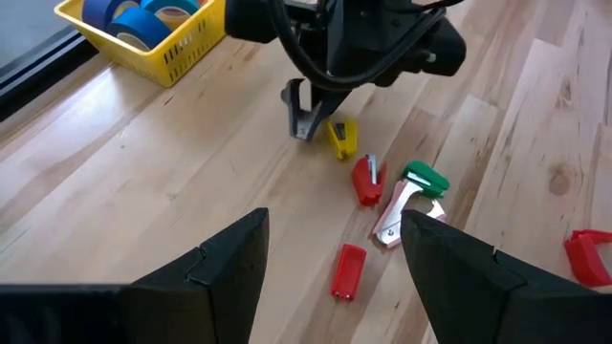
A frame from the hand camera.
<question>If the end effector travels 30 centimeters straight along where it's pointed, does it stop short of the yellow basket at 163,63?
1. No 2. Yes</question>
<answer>1.</answer>
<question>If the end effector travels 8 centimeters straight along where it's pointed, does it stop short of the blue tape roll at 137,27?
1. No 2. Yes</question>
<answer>2.</answer>
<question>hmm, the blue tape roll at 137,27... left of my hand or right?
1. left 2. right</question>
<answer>1.</answer>
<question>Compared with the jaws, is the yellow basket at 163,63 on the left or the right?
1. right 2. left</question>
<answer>2.</answer>
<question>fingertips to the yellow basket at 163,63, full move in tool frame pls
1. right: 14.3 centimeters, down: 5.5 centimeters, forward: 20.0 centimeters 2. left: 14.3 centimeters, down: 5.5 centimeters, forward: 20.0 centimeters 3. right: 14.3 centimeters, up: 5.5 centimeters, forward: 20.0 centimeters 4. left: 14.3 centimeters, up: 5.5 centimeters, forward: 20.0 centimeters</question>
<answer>4.</answer>
